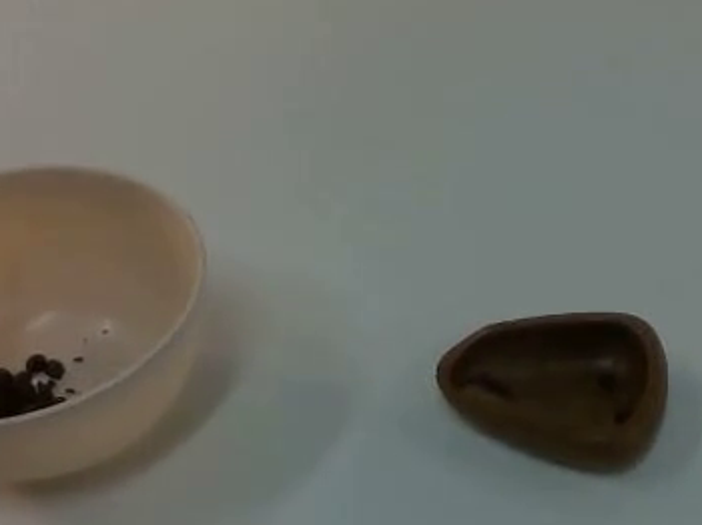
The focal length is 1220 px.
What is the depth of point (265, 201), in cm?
61.5
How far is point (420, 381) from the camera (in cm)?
53.1
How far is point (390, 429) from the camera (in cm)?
51.4
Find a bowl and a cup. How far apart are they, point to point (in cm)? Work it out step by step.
Bowl: at (17, 317), depth ≈ 54.4 cm
Cup: at (558, 385), depth ≈ 52.0 cm
Difference in the image plane ≈ 24.0 cm
Depth difference = 54.4 − 52.0 = 2.4 cm
Total distance = √(difference in the image plane² + depth difference²) = √(24.0² + 2.4²) = 24.1 cm
